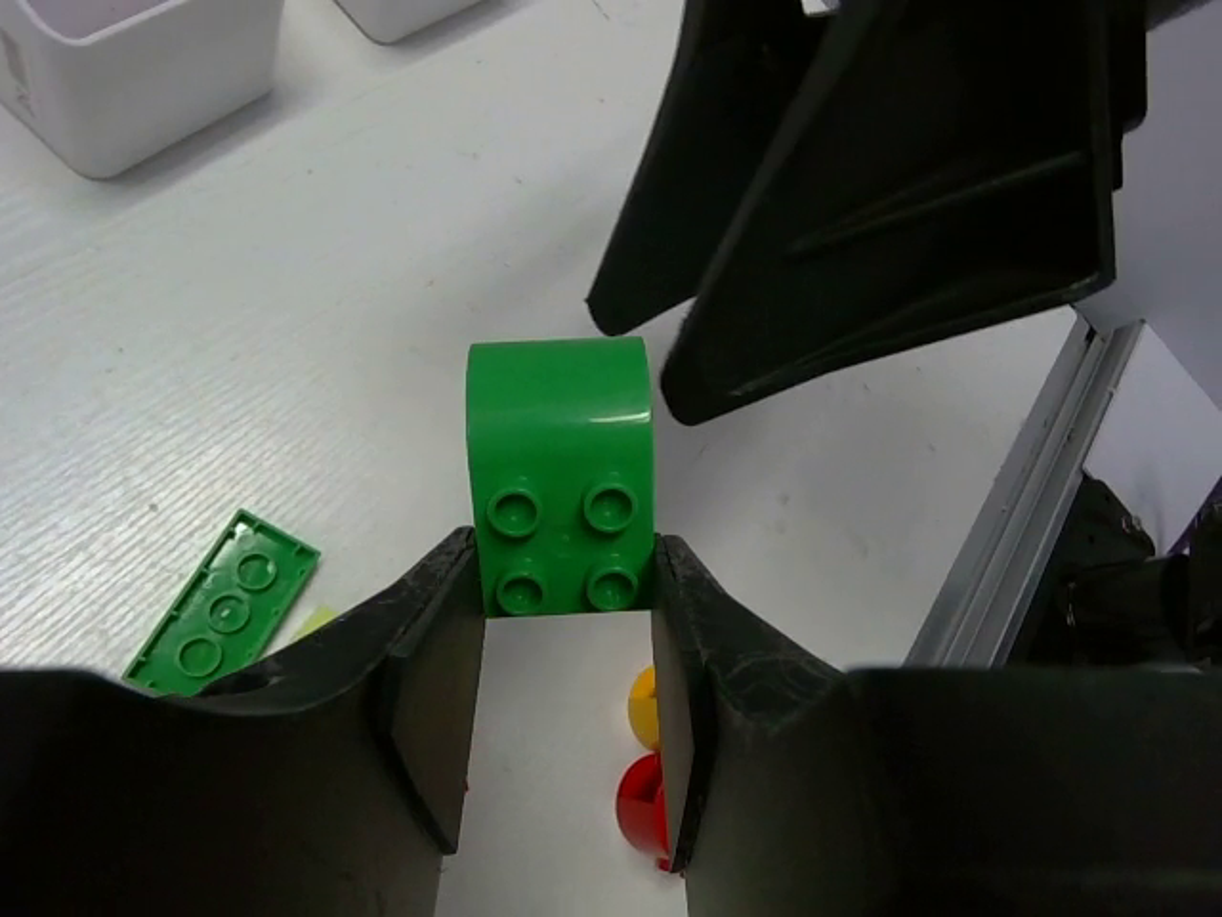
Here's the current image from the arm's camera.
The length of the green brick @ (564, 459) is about 5.0 centimetres.
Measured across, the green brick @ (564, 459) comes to 3.1 centimetres.
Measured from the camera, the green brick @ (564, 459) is 12.7 centimetres away.
